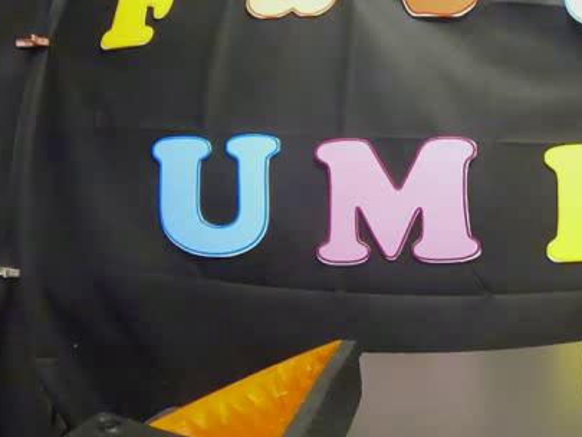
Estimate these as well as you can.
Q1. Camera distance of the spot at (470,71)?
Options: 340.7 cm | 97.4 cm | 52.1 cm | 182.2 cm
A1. 97.4 cm

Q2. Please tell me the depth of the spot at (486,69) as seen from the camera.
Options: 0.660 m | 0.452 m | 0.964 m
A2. 0.964 m

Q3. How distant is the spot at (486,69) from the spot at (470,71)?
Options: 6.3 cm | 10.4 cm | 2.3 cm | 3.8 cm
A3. 3.8 cm

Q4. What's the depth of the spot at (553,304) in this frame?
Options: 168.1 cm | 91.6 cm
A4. 91.6 cm

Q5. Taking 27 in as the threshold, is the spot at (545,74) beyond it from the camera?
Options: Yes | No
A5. Yes

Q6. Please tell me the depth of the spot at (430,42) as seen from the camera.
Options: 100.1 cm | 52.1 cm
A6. 100.1 cm

